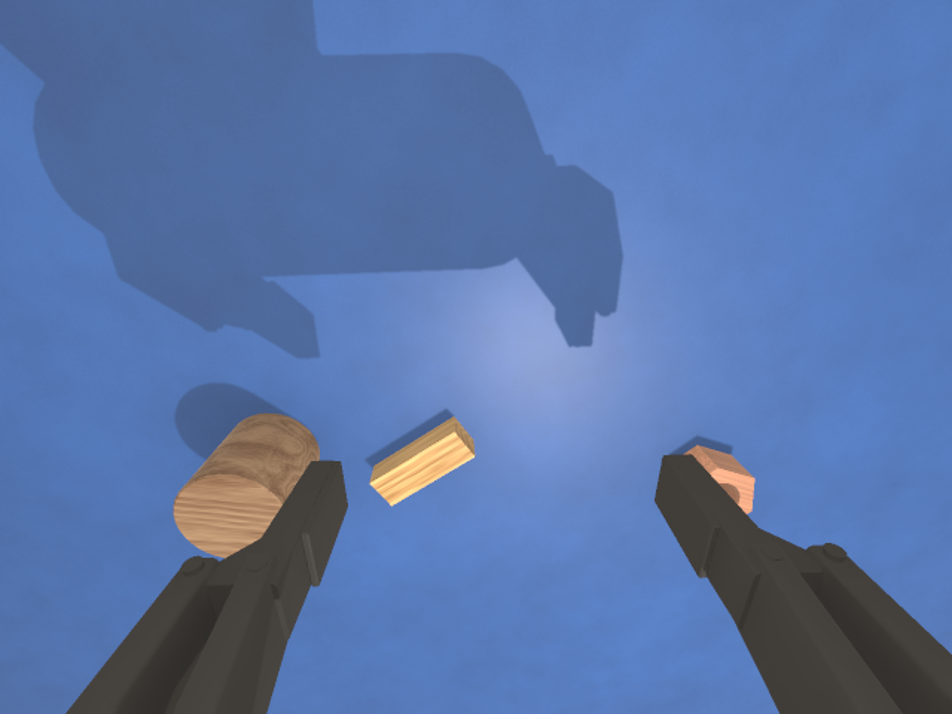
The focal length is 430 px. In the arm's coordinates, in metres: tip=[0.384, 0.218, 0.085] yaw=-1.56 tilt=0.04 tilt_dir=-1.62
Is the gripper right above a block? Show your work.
Block: at (423, 461)
Going straight down, the gripper lands at: (486, 384)
Offset right in the image ≈ -0.032 m
Offset up in the image ≈ -0.034 m
Image right, in the arm's axes = (cos(yaw), sin(yaw)) = (cos(-1.56), sin(-1.56)) = (0.011, -1.000)
Image up, in the arm's axes = (-sin(yaw), cos(yaw)) = (1.000, 0.011)
Move = offset right × image right + offset up × image up = -0.032 × (0.011, -1.000) + (-0.034) × (1.000, 0.011) = (-0.034, 0.032) m
Target = tip + move = (0.384, 0.218) + (-0.034, 0.032) = (0.350, 0.250) m
Distance to move = √((-0.034)² + 0.032²) = 0.047 m
Lined up (within 0.02 m)? 0.047 ≥ 0.02, so no
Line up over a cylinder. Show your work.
Cylinder: at (244, 484)
Going straight down, the gripper lands at: (486, 384)
Offset right in the image ≈ -0.100 m
Offset up in the image ≈ -0.016 m
Image right, in the arm's axes = (cos(yaw), sin(yaw)) = (cos(-1.56), sin(-1.56)) = (0.011, -1.000)
Image up, in the arm's axes = (-sin(yaw), cos(yaw)) = (1.000, 0.011)
Move = offset right × image right + offset up × image up = -0.100 × (0.011, -1.000) + (-0.016) × (1.000, 0.011) = (-0.017, 0.100) m
Target = tip + move = (0.384, 0.218) + (-0.017, 0.100) = (0.367, 0.318) m
Distance to move = √((-0.017)² + 0.100²) = 0.101 m
Already lined up (within 0.02 m)? 0.101 ≥ 0.02, so no
